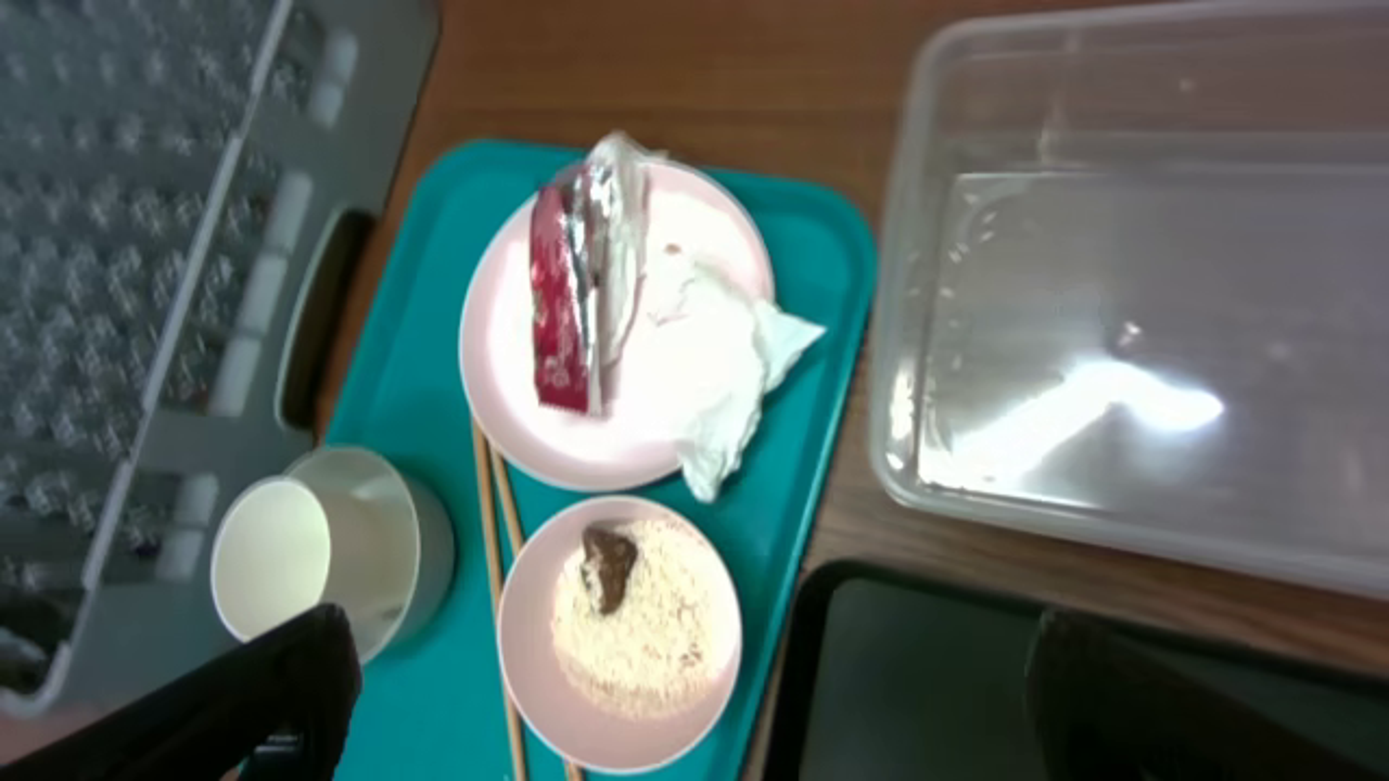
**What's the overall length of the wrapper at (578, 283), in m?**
0.142 m

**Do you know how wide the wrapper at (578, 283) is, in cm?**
6.0 cm

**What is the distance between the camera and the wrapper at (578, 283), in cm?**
36.6 cm

